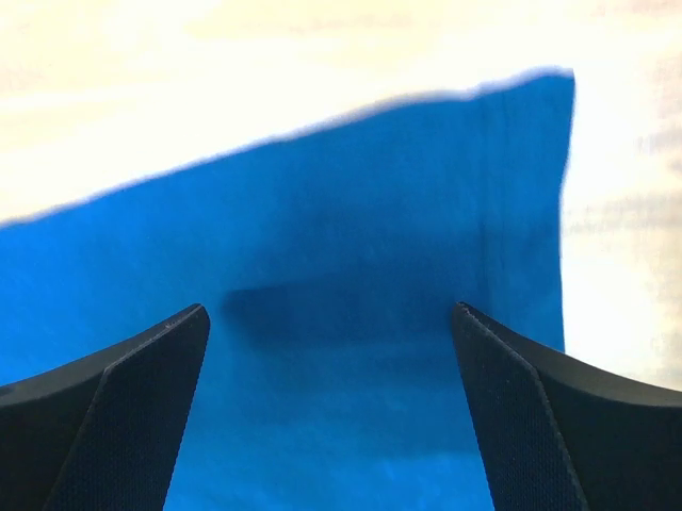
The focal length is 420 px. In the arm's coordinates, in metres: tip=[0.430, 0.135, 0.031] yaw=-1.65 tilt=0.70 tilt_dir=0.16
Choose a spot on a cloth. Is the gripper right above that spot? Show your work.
Cloth: at (352, 319)
Where the gripper would land: (335, 301)
Error right in the picture ≈ 0.007 m
Error up in the picture ≈ -0.008 m
Picture right, in the arm's axes = (cos(yaw), sin(yaw)) = (cos(-1.65), sin(-1.65)) = (-0.079, -0.997)
Picture up, in the arm's axes = (-sin(yaw), cos(yaw)) = (0.997, -0.079)
Move = error right * picture right + error up * picture up = 0.007 * (-0.079, -0.997) + (-0.008) * (0.997, -0.079) = (-0.009, -0.006) m
Target = tip + move = (0.430, 0.135) + (-0.009, -0.006) = (0.421, 0.129) m
Distance to move = sqrt((-0.009)^2 + (-0.006)^2) = 0.011 m
Lined up (within 0.02 m)? 0.011 < 0.02, so yes
